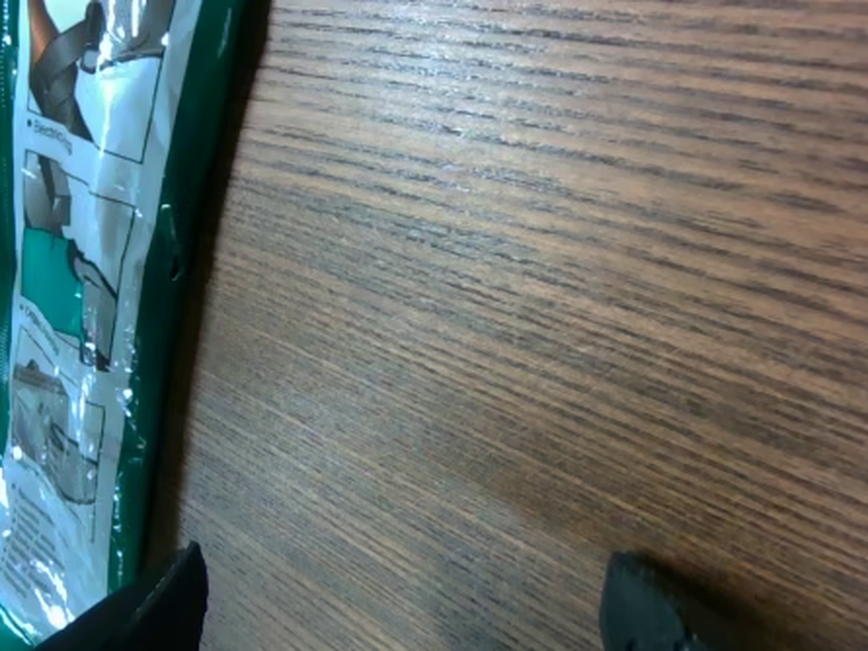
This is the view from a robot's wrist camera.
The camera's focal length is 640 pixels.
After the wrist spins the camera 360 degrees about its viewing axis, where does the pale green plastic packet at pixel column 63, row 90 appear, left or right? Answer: left
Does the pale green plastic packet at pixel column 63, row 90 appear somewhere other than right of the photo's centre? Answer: yes
